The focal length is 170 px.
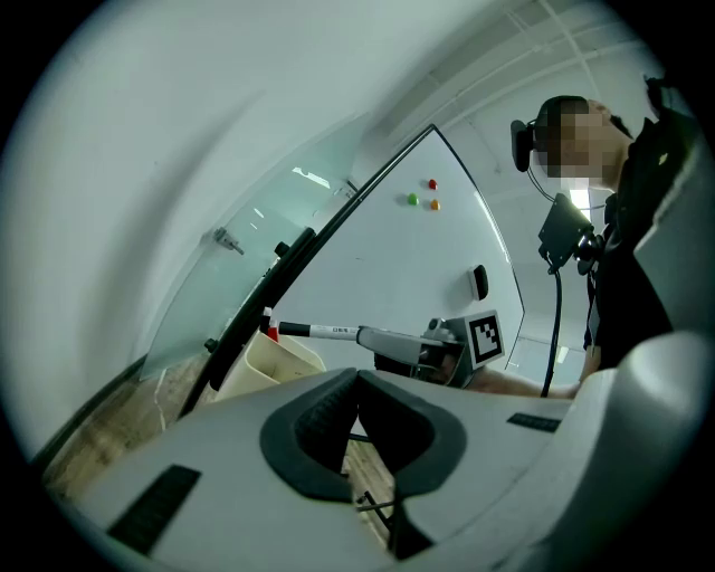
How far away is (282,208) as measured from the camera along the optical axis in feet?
3.710

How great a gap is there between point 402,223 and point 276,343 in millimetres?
339

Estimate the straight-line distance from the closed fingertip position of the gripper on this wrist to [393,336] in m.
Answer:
0.084

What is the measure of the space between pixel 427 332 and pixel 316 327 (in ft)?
0.546

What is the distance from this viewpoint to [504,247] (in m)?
0.618

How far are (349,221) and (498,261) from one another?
67.0 cm

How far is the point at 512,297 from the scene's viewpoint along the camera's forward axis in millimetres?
683

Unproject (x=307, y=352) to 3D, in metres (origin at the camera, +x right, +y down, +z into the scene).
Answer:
(-0.089, 0.121, 0.283)

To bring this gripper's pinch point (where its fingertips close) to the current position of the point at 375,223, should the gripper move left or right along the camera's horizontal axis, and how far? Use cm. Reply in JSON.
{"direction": "right", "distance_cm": 2.9}

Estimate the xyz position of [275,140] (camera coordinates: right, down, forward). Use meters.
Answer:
(-0.377, -0.664, 0.585)

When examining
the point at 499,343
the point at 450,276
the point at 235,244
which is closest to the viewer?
the point at 499,343

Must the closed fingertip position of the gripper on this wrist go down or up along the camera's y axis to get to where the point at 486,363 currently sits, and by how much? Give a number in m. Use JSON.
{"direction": "down", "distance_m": 0.043}

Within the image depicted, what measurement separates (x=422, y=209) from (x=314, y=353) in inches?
16.03

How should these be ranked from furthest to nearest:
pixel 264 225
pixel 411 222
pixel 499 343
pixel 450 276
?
1. pixel 264 225
2. pixel 450 276
3. pixel 411 222
4. pixel 499 343

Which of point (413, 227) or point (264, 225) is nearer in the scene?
point (413, 227)

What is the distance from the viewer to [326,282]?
0.295 metres

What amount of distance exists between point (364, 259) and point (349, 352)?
0.185 meters

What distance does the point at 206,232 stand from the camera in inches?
25.32

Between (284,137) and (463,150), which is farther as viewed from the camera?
(463,150)

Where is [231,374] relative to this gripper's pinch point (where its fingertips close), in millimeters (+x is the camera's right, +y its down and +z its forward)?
(-155, 52, 46)

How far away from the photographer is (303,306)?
27.9 cm

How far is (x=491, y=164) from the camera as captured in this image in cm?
166.4

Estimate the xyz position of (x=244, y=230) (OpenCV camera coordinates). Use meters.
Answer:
(-0.691, -0.330, 0.888)

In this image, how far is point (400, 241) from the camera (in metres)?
0.359

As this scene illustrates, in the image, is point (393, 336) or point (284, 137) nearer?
point (393, 336)

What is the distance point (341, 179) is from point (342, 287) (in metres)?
1.819

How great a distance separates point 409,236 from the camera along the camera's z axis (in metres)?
0.369
